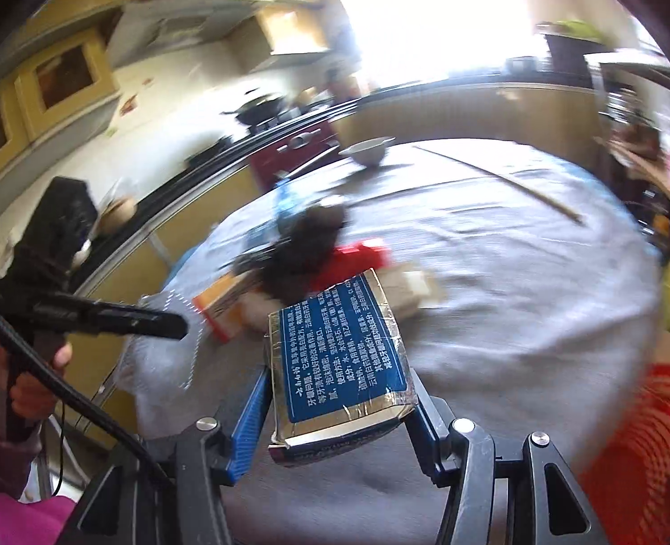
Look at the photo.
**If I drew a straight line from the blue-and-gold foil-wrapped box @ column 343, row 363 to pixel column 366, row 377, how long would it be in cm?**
1.1 cm

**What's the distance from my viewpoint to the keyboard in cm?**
No keyboard visible

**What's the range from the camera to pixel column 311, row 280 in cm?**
26.0 cm

